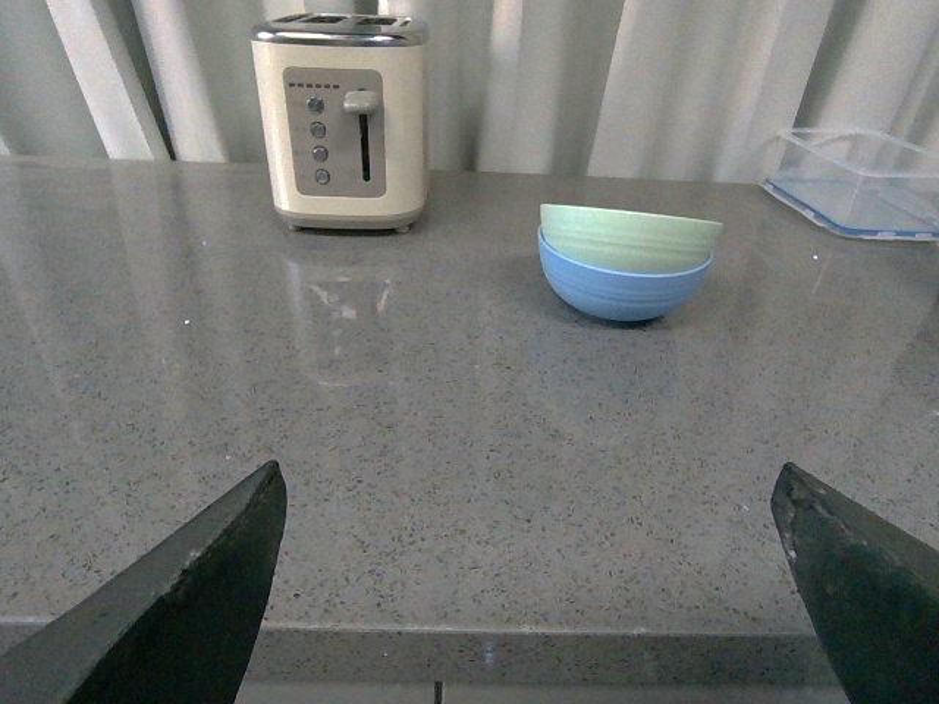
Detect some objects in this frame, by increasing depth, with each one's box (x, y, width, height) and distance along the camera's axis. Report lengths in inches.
- blue bowl: [538, 227, 175, 94], 16.4 in
- light green bowl: [541, 204, 182, 69], 18.1 in
- cream toaster: [252, 13, 176, 219], 19.7 in
- clear plastic container: [764, 129, 175, 112], 24.8 in

